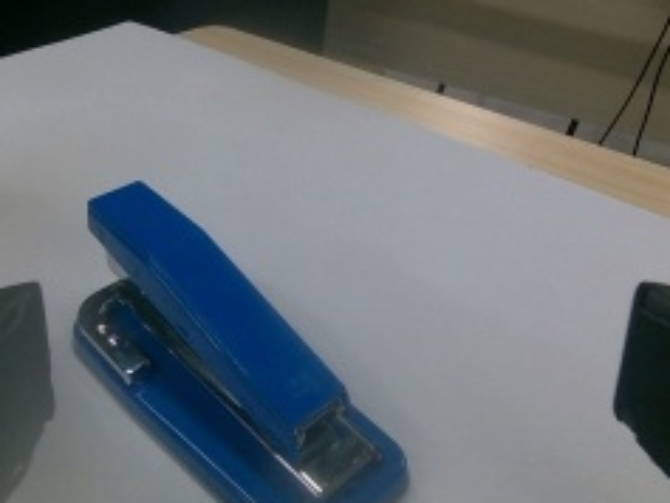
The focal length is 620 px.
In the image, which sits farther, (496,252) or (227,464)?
(496,252)

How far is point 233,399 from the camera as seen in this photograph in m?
0.190

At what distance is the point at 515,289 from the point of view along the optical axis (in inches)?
10.87

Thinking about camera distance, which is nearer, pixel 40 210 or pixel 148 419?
pixel 148 419

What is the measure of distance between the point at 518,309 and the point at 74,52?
0.418m

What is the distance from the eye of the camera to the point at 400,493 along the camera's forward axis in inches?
7.47

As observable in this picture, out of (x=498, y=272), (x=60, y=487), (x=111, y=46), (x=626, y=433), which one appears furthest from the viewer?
(x=111, y=46)

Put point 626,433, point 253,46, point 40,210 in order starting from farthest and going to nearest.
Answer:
point 253,46 > point 40,210 > point 626,433

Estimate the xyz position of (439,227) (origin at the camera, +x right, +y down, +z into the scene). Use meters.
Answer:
(0.051, -0.012, 0.312)

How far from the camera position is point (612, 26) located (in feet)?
4.278

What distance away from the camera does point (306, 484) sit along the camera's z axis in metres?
0.176

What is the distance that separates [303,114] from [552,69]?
1152 millimetres

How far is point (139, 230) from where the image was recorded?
0.655ft

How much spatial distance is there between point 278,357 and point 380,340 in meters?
0.075

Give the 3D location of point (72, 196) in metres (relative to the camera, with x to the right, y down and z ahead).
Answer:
(-0.141, -0.030, 0.317)

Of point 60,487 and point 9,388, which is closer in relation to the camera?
point 9,388

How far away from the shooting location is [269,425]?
0.567 feet

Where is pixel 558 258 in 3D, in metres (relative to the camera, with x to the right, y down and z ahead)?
(0.102, 0.003, 0.295)

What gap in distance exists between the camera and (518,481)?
0.199 meters

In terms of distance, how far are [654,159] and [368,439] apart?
4.581 ft

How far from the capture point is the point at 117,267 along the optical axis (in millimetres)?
222

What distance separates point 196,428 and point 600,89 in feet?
4.551

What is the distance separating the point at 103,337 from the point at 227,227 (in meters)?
0.102
